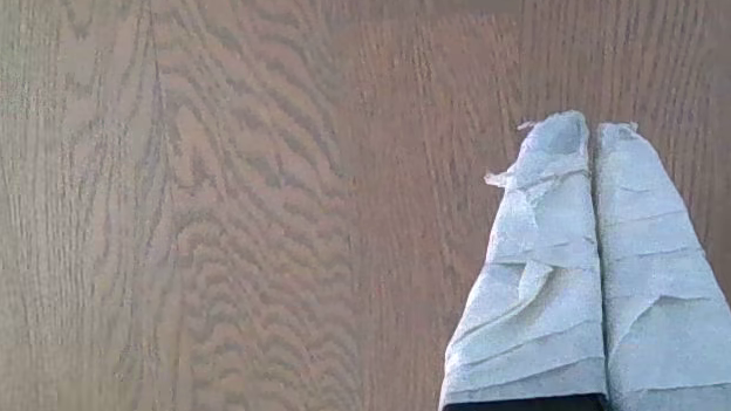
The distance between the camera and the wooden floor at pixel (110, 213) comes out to 630 millimetres.
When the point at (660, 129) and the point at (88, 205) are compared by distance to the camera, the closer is the point at (660, 129).
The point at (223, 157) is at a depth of 594 millimetres.
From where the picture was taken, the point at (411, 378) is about 593 millimetres away.
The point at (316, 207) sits 584 millimetres from the camera.
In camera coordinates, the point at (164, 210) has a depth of 617 millimetres.
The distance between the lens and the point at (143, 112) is 604 millimetres.
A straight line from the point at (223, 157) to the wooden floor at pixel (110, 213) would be 104 millimetres long.
